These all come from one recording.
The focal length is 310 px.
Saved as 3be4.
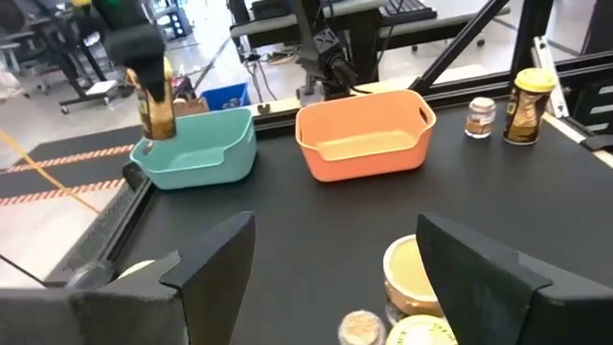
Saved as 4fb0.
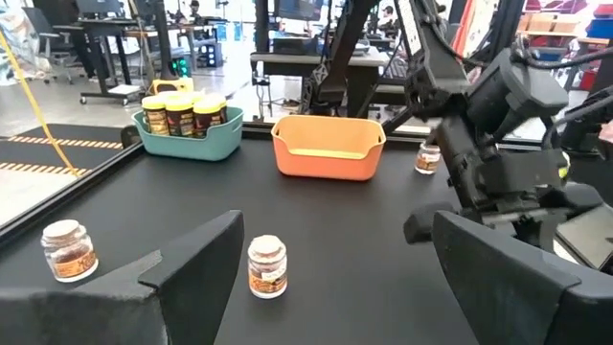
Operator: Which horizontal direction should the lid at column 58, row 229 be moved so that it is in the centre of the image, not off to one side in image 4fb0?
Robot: right
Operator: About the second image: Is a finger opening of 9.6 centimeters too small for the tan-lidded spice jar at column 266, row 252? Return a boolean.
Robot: false
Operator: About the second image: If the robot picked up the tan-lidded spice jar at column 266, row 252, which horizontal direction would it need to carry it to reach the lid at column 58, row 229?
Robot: left
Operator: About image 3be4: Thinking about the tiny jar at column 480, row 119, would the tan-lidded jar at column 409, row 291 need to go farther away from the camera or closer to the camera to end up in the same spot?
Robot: farther
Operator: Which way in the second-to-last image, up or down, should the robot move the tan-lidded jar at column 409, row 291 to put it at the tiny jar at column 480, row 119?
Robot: up
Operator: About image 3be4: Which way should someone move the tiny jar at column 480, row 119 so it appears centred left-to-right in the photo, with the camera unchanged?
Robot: left
